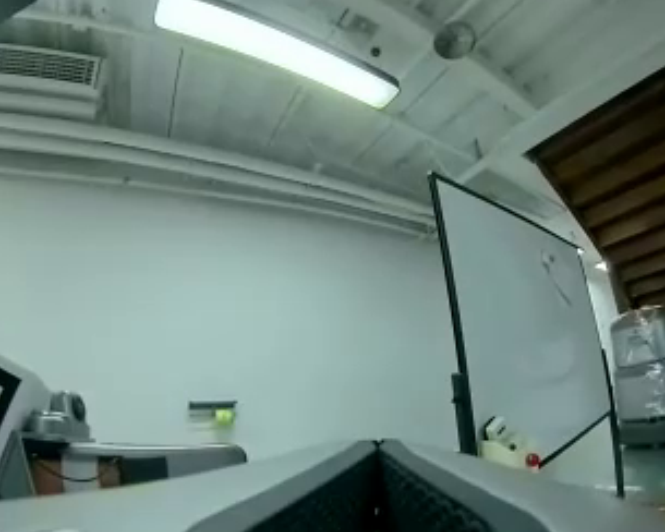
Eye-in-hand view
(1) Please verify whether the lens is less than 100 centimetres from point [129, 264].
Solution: No
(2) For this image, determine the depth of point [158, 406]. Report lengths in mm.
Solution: 1810 millimetres
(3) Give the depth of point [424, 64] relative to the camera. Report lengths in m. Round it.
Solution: 1.78 metres
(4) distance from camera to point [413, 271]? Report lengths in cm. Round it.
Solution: 316 centimetres
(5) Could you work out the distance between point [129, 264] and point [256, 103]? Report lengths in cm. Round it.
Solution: 134 centimetres
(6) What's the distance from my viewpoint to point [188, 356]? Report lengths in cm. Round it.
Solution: 201 centimetres
